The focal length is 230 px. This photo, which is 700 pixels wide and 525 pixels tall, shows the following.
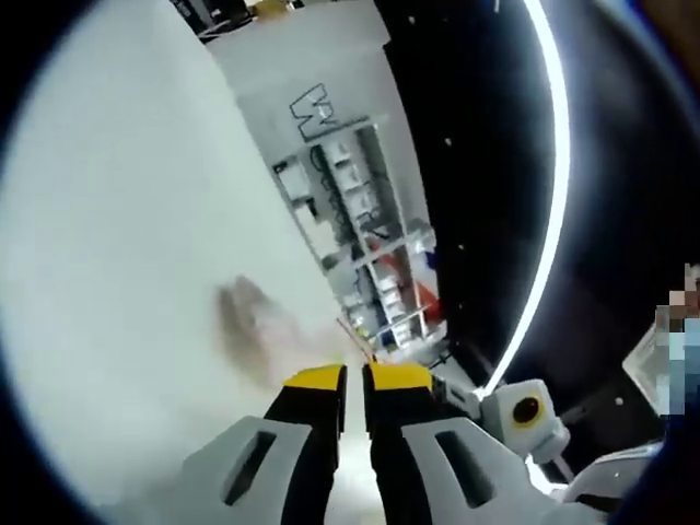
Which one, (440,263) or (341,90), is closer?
(341,90)

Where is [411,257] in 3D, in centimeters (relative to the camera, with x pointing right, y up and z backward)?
(89.6, 7.6, -353.4)

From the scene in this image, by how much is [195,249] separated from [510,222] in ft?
10.303

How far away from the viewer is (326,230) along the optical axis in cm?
273.1

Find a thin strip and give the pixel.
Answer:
(351, 337)

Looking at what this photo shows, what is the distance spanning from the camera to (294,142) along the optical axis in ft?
8.096

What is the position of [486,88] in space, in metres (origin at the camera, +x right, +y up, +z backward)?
(1.364, 1.801, -1.589)

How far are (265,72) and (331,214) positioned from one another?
7.038ft

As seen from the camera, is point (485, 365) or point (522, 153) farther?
point (485, 365)

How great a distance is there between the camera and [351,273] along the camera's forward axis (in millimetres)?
2223

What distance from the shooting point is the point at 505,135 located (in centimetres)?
179.4

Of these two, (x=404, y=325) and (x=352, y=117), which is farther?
(x=404, y=325)

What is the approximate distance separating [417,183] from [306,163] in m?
1.821

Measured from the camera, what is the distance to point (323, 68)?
201.9cm

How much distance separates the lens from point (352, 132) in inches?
103.91

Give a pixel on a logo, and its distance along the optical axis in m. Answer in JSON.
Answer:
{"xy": [318, 109], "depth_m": 2.339}

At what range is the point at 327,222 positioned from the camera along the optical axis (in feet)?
8.800

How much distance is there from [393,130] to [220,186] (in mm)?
3218

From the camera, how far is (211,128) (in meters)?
0.286
